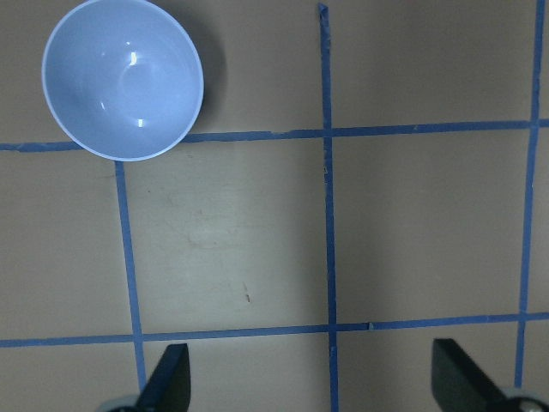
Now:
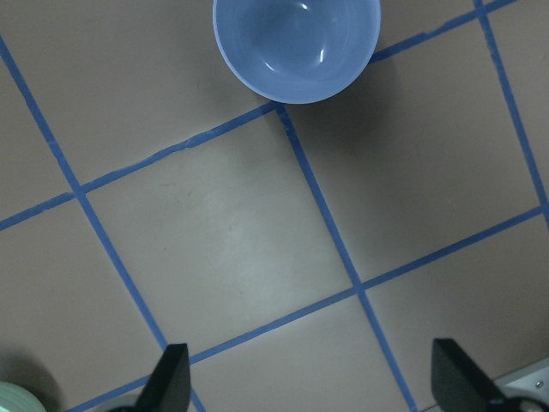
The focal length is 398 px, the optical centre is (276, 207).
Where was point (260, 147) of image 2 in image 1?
[86, 175]
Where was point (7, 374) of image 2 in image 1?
out of view
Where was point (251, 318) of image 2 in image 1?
[30, 325]
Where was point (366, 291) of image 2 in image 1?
[146, 340]
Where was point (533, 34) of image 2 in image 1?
[368, 170]
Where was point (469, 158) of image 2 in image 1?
[277, 257]
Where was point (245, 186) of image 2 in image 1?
[61, 205]
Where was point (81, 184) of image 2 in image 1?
out of view
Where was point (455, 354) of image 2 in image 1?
on the gripper
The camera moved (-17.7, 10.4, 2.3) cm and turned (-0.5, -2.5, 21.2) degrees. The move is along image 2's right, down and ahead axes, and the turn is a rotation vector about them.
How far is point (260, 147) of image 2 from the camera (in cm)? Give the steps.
Same point in image 1: (86, 175)
Lens distortion: small
Without the rotation = (86, 175) rotated by (0.5, 2.5, -21.2) degrees = (107, 239)
Disparity in x = 107 - 260 = -153 px
Pixels from centre = 107 - 276 = -169 px
Depth = (focal length * move right - pixels from centre * move ahead) / disparity = (398 * (-17.7) - (-169) * 2.3) / (-153) = (-7044.6 - (-388.7)) / (-153) = -6655.9 / (-153) = 43.5 cm
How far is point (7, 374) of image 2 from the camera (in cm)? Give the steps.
Same point in image 1: out of view, so can't triangulate
Depth by eye ~ 47.0 cm
